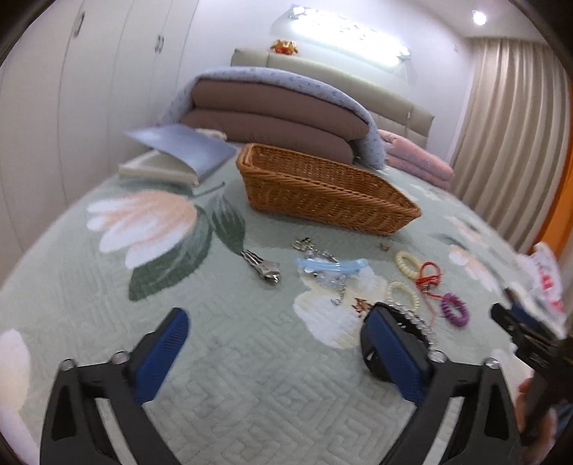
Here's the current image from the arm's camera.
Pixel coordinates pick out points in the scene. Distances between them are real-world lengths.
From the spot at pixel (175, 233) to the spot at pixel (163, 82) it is 1.821 metres.
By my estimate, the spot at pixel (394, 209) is 0.283 metres from the camera.
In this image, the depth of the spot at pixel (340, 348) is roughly 0.156 metres.
